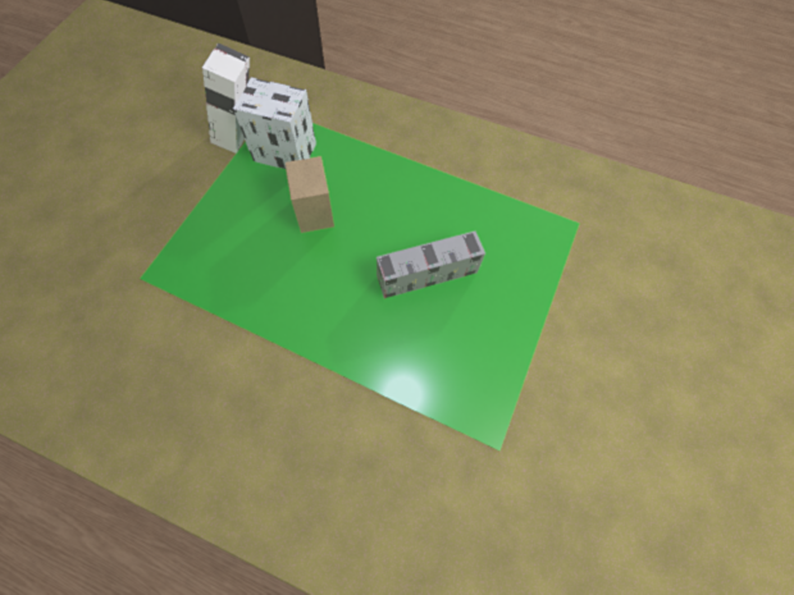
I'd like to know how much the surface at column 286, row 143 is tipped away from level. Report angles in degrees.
90
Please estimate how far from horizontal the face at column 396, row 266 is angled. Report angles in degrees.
0
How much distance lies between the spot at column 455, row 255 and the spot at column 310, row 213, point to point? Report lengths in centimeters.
22.5
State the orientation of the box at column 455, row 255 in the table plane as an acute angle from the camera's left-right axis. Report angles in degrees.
17
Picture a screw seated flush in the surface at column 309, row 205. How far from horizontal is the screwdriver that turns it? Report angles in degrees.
0
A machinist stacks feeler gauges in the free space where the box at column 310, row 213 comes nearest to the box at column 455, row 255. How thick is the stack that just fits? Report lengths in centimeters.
11.2
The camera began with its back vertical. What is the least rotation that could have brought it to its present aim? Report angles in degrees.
67
